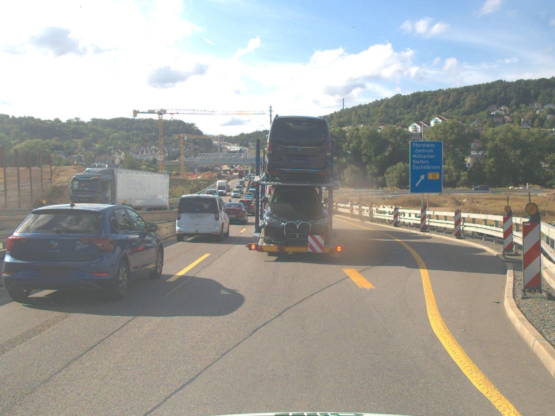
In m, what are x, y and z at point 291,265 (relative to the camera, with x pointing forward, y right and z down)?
(13.89, 0.34, 1.35)

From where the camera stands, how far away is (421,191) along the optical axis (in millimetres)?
33651

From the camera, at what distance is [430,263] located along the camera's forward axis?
14.6 meters

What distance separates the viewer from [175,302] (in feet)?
27.4

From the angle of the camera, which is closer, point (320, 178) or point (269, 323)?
point (269, 323)

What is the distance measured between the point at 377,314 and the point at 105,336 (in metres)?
3.75

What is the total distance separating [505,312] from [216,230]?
14693 mm

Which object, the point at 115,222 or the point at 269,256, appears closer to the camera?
the point at 115,222

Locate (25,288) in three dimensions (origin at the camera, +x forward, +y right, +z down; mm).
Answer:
(7903, -3509, 1074)

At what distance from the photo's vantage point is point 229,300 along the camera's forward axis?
8691mm

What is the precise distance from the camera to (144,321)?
712 centimetres

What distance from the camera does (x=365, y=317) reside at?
756 cm

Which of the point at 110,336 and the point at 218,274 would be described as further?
the point at 218,274

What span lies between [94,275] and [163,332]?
2029mm

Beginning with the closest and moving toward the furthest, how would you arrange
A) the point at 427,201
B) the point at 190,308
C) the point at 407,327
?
the point at 407,327
the point at 190,308
the point at 427,201

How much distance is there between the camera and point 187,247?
19152 mm

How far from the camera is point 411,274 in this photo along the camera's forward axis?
12485mm

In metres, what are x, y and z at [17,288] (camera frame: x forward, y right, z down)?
(7.96, -3.66, 1.09)

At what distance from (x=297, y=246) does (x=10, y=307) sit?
27.0 feet

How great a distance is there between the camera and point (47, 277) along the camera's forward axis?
770cm

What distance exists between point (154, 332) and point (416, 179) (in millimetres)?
29099

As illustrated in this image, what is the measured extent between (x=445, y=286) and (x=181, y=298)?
507 cm

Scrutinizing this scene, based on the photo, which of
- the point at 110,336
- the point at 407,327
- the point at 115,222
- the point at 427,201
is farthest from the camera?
the point at 427,201
